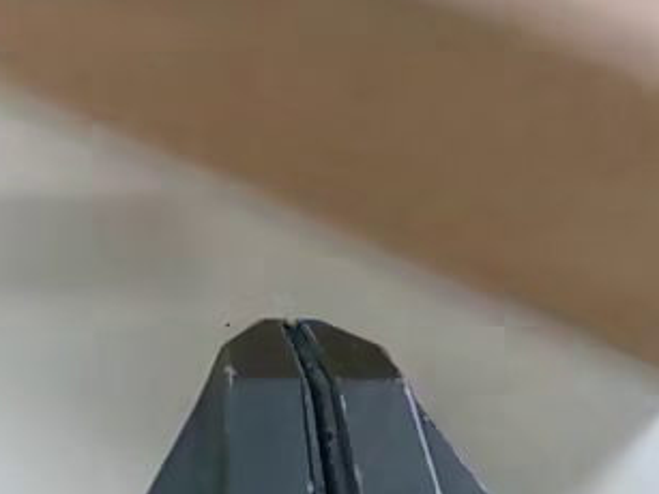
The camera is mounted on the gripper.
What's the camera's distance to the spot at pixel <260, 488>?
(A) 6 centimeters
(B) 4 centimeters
A
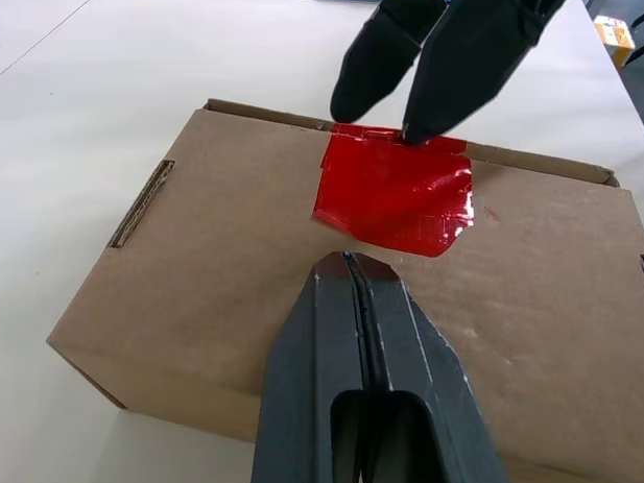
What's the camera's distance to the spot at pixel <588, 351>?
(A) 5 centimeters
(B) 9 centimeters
B
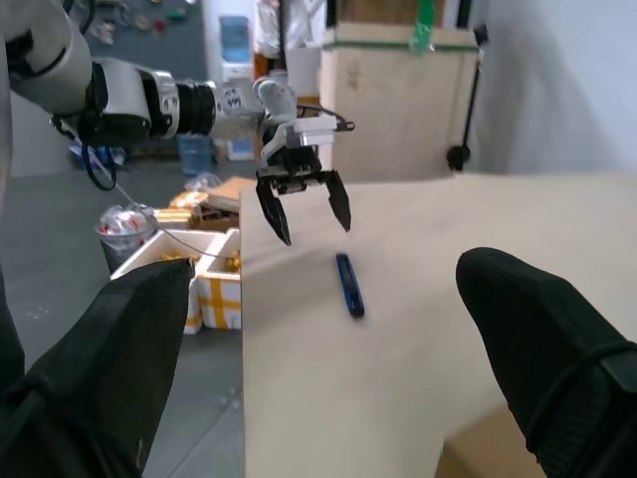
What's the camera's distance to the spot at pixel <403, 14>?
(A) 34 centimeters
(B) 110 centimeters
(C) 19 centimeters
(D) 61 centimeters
B
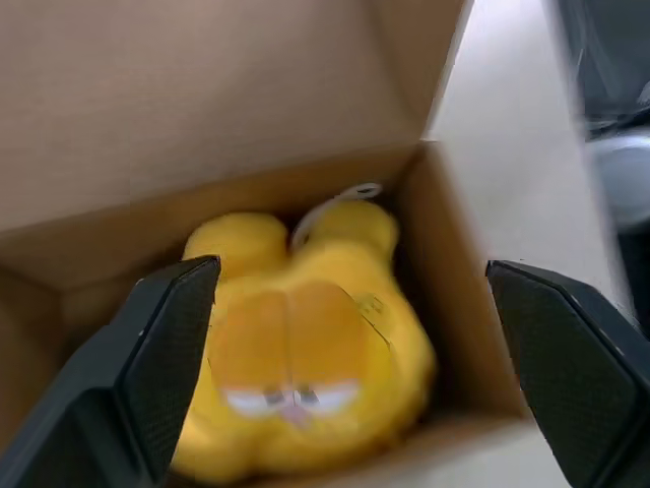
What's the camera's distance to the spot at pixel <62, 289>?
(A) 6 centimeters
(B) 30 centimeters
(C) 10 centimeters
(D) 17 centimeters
D
